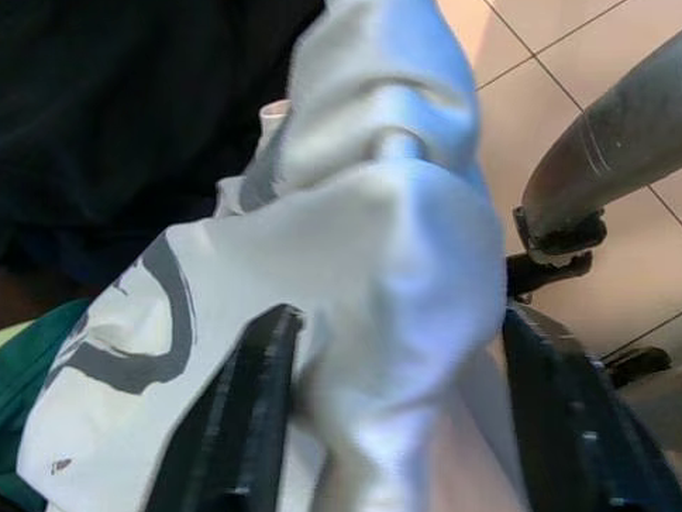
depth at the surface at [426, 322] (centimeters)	8.9
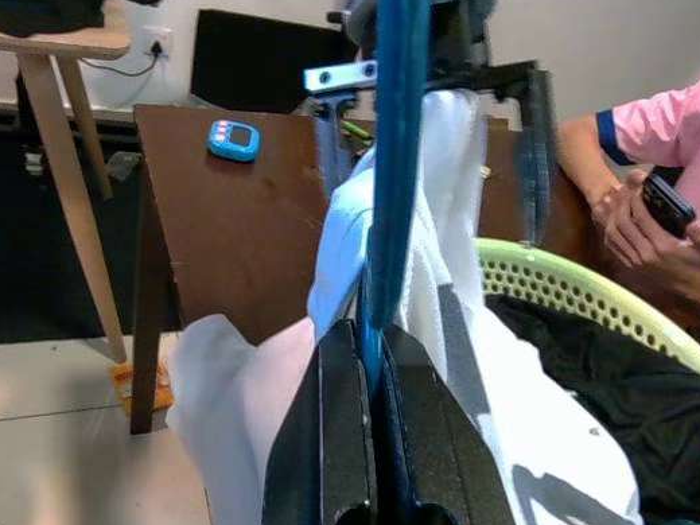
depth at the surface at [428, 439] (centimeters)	7.0
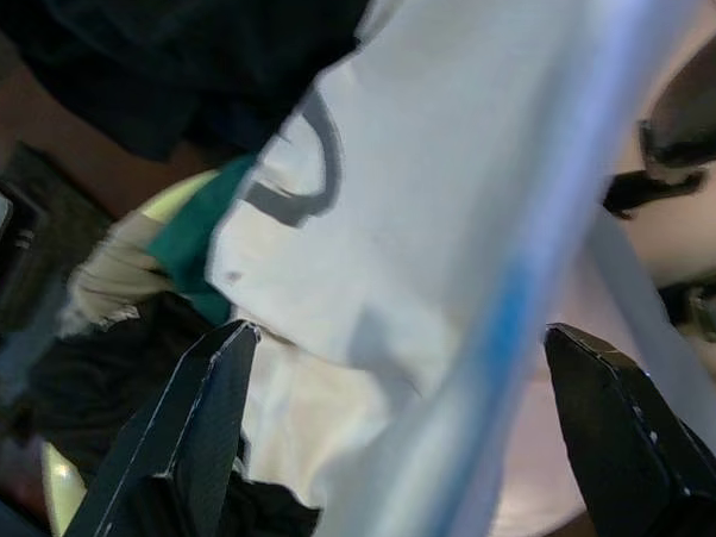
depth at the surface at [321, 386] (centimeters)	17.6
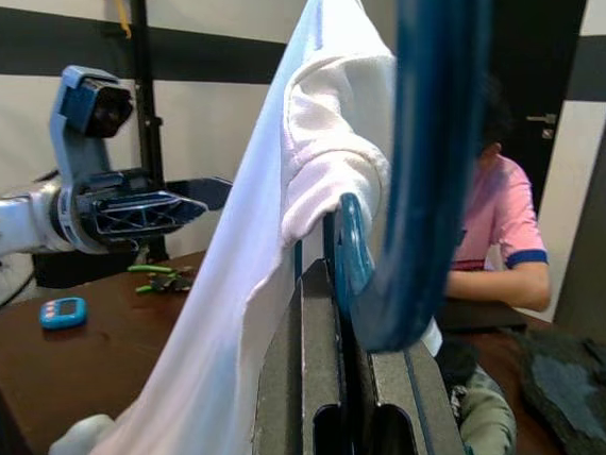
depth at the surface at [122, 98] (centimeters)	31.8
